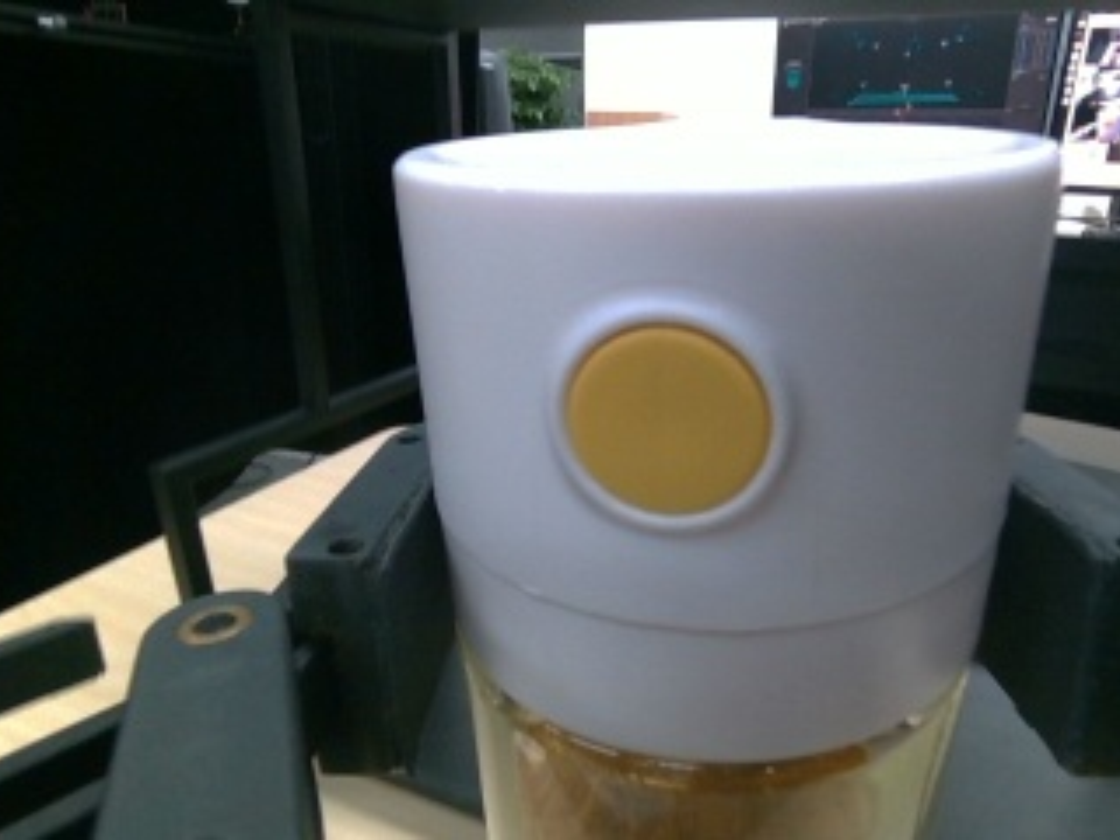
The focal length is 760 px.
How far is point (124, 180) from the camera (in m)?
1.27
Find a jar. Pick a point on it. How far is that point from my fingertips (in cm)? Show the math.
Where the fingertips would meet: pixel (694, 463), depth ~ 11.2 cm
Jar: pixel (715, 435), depth ~ 5.8 cm
Ahead = object depth - fingertip depth = 5.8 - 11.2 = -5.4 cm
Right of the fingertips ~ -0.3 cm
Down from the fingertips ~ -0.5 cm
Total distance = sqrt(ahead**2 + right**2 + down**2) = sqrt((-5.4)**2 + (-0.3)**2 + (-0.5)**2) = 5.4 cm
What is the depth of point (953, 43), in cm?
165.5
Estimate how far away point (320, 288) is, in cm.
156.0
